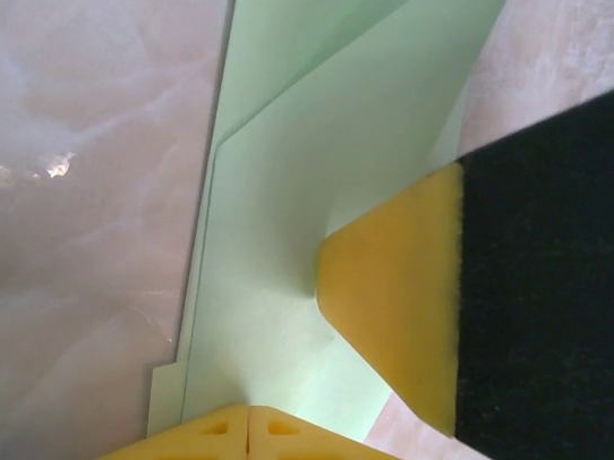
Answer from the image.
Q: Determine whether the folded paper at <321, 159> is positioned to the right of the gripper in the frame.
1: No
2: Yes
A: 2
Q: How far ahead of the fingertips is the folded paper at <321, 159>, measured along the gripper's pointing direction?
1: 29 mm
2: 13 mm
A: 1
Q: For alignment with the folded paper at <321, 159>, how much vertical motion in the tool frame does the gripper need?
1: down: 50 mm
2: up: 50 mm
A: 2
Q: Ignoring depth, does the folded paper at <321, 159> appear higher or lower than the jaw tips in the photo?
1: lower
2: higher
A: 2
